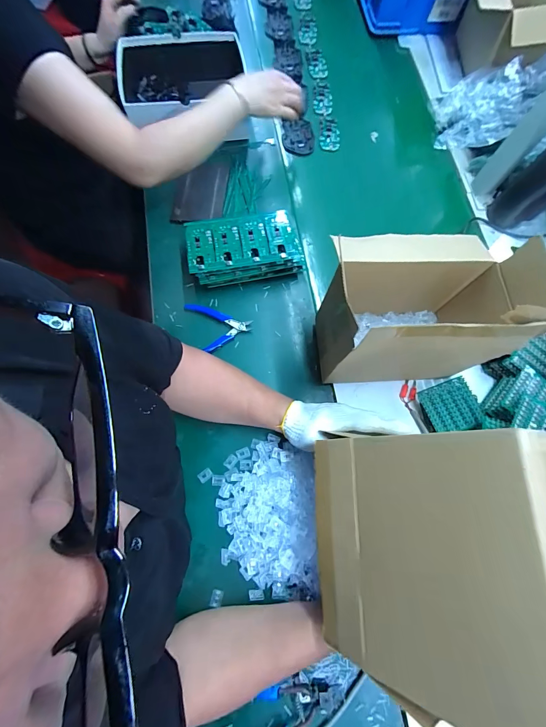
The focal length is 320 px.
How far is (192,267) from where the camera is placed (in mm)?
541

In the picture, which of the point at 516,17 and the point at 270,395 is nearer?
the point at 270,395

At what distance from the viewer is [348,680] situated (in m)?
0.441

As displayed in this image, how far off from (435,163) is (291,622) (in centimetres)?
101.4

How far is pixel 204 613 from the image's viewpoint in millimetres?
439

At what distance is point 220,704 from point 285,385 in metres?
0.414

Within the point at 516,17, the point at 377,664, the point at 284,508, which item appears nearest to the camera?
the point at 377,664

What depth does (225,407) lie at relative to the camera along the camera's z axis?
1.585 feet

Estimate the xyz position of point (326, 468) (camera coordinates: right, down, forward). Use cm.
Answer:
(6.8, 13.4, 40.5)

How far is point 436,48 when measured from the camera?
823mm

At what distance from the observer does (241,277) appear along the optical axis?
577mm

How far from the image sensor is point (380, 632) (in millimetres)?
313

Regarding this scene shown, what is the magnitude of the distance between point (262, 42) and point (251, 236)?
60.7 centimetres

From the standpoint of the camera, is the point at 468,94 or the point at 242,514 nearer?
the point at 242,514

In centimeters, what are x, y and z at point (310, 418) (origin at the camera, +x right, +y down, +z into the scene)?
(5.2, 7.8, 45.2)

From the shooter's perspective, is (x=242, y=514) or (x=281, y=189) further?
(x=281, y=189)

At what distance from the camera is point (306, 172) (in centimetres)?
76.4

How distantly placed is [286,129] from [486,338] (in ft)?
2.102

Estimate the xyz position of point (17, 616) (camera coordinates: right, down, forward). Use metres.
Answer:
(-0.050, 0.049, 0.062)

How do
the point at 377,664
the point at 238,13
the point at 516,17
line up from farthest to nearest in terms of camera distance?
the point at 238,13 > the point at 516,17 > the point at 377,664

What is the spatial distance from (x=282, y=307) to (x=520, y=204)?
53.5cm

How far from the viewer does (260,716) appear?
42.1 cm

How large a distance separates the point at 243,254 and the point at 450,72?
810mm
